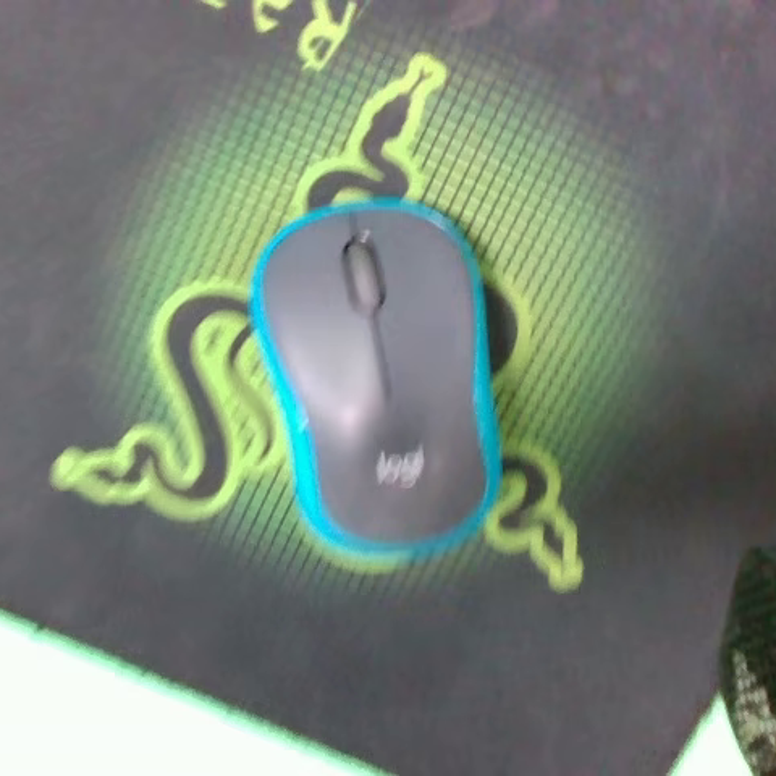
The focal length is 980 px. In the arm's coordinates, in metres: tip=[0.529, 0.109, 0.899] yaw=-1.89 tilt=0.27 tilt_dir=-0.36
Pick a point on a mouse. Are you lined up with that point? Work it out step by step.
Mouse: pixel (382, 380)
Going straight down, the gripper lands at: (283, 443)
Gap right in the image ≈ 0.024 m
Gap up in the image ≈ 0.016 m
Image right, in the arm's axes = (cos(yaw), sin(yaw)) = (cos(-1.89), sin(-1.89)) = (-0.314, -0.949)
Image up, in the arm's axes = (-sin(yaw), cos(yaw)) = (0.949, -0.314)
Move = gap right · image right + gap up · image up = 0.024 · (-0.314, -0.949) + 0.016 · (0.949, -0.314) = (0.008, -0.028) m
Goal = tip + move = (0.529, 0.109) + (0.008, -0.028) = (0.537, 0.081) m
Distance to move = √(0.008² + (-0.028)²) = 0.029 m
Lined up (within 0.02 m)? 0.029 ≥ 0.02, so no
